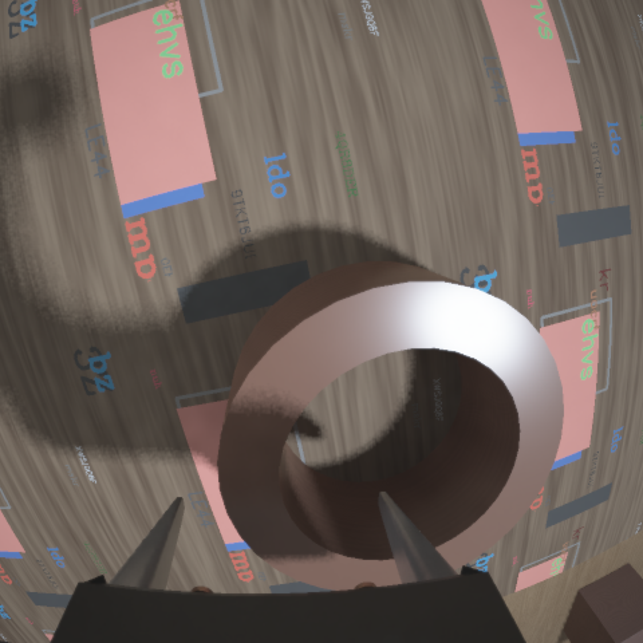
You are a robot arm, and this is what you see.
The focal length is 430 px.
- Give the fingertip-relative position of the point at (639, 358), gripper frame.
1: right by 18.3 cm, up by 3.5 cm, forward by 3.5 cm
2: right by 18.3 cm, down by 3.5 cm, forward by 3.5 cm
3: left by 18.3 cm, down by 3.5 cm, forward by 3.5 cm
4: left by 18.3 cm, up by 3.5 cm, forward by 3.5 cm
- 1: right by 18.3 cm, up by 3.5 cm, forward by 3.5 cm
- am i left of the roll of tape seen at (433, 492)
1: Yes
2: No
- 1: Yes
- Determine the vertical component, in the gripper camera image, of the point at (622, 213)'s offset from the gripper's pointing line.
1: down by 10.4 cm
2: up by 10.4 cm
- 2: up by 10.4 cm
- Identify whether the end effector should move up or down in the wrist image to point at the point at (126, 306).
1: up
2: down
- 1: up
